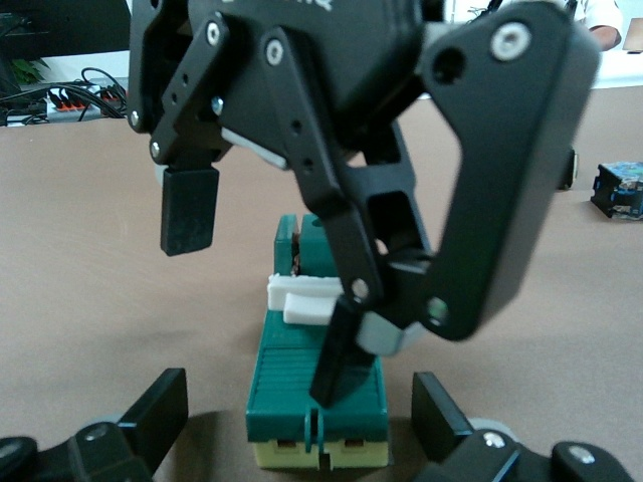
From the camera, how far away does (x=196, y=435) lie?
14.3 centimetres

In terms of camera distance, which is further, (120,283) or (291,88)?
(120,283)

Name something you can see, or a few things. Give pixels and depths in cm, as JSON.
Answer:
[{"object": "white lever", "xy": [306, 298], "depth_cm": 13.7}, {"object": "load switch", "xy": [284, 374], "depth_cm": 12.6}]

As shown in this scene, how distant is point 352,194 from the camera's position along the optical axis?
92 millimetres

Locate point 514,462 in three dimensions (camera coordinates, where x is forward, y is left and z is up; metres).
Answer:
(0.100, -0.049, -0.056)

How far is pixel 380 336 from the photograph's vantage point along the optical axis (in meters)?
0.100

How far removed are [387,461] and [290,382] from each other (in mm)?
44

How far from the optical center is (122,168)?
430 mm

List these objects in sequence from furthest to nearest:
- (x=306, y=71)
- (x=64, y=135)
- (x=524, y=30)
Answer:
(x=64, y=135) > (x=306, y=71) > (x=524, y=30)

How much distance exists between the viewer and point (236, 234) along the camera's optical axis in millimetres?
280

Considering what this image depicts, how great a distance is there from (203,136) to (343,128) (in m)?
0.063

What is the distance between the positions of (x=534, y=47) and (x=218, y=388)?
15.6 cm

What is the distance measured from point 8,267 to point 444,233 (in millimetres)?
292

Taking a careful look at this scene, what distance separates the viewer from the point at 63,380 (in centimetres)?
16.9

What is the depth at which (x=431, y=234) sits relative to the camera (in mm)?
265

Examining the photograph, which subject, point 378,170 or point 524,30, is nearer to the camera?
point 524,30

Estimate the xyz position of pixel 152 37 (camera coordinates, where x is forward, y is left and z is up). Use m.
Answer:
(0.132, 0.059, 0.071)

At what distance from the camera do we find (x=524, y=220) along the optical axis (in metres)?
0.075
